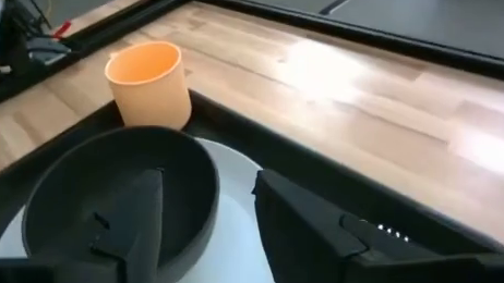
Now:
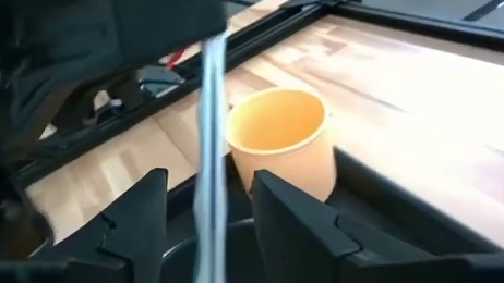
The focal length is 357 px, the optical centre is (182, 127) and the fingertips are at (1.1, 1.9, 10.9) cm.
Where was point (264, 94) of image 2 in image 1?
[136, 47]
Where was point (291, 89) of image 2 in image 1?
[156, 43]
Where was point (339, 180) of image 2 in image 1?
[195, 112]
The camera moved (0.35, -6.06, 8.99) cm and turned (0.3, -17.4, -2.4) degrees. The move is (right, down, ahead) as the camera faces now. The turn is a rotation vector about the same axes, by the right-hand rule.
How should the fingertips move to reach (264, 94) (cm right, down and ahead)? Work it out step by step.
In image 1: (136, 47)
Lens distortion: small
Corrected for the turn = (136, 47) rotated by (-0.3, 17.4, 2.4) degrees = (249, 49)
Shift in y = 49 - 94 = -45 px
Pixels from centre = 49 - 127 = -78 px
Depth = (focal length * move down - pixels from centre * move ahead) / shift = (357 * (-6.06) - (-78) * 8.99) / (-45) = (-2163.42 - (-701.22)) / (-45) = -1462.2 / (-45) = 32.5 cm
Right of the camera = (x - centre x) * depth / focal length = (264 - 182) * 32.5 / 357 = 7.5 cm
Down from the camera = (y - centre y) * depth / focal length = (94 - 127) * 32.5 / 357 = -3.0 cm
From the fingertips = (right, down, depth) - fingertips = (7.5, -3.0, 32.5) - (1.1, 1.9, 10.9) = (6.4, -4.9, 21.6) cm
Is that point where the fingertips would close? no
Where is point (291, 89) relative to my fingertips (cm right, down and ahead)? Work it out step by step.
In image 1: (156, 43)
Lens distortion: small
Corrected for the turn = (156, 43) rotated by (-0.3, 17.4, 2.4) degrees = (270, 44)
Shift in y = 44 - 89 = -45 px
Pixels from centre = 44 - 127 = -83 px
Depth = (focal length * move down - pixels from centre * move ahead) / shift = (357 * (-6.06) - (-83) * 8.99) / (-45) = (-2163.42 - (-746.17)) / (-45) = -1417.25 / (-45) = 31.5 cm
Right of the camera = (x - centre x) * depth / focal length = (291 - 182) * 31.5 / 357 = 9.6 cm
Down from the camera = (y - centre y) * depth / focal length = (89 - 127) * 31.5 / 357 = -3.4 cm
From the fingertips = (right, down, depth) - fingertips = (9.6, -3.4, 31.5) - (1.1, 1.9, 10.9) = (8.5, -5.3, 20.6) cm
Is that point where the fingertips would close? no
